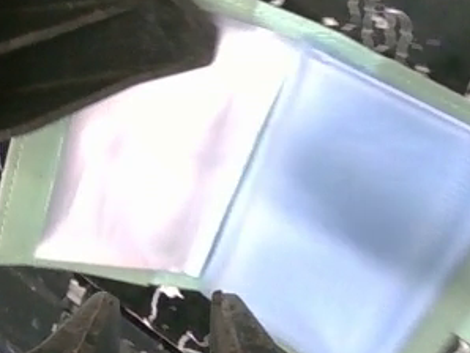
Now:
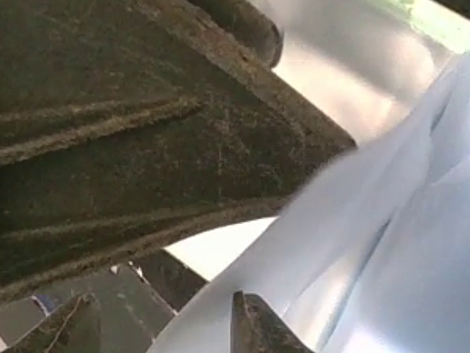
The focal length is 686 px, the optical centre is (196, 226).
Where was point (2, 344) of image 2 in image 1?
out of view
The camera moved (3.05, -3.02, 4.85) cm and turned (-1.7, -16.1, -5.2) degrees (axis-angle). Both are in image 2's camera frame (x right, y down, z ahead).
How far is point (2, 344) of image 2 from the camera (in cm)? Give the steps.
Match in image 1: out of view, so can't triangulate
Depth ~ 39.3 cm
